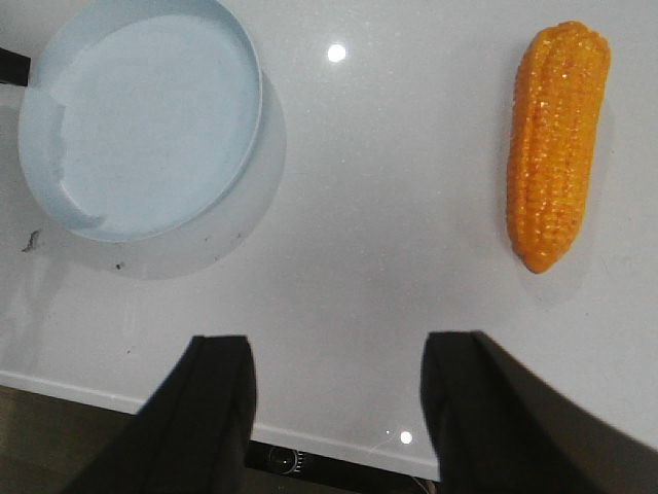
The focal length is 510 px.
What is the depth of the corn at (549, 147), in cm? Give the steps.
Real span ≈ 13.3 cm
Endpoints: (529, 268), (571, 22)
Span in pixels = sqrt((571 - 529)^2 + (268 - 22)^2) = 250 px
Depth = focal length * real span / span in pixels = 510 * 13.3 / 250 = 27.1 cm
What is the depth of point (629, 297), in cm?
27.6
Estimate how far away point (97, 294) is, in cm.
34.2
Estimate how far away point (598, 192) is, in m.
0.290
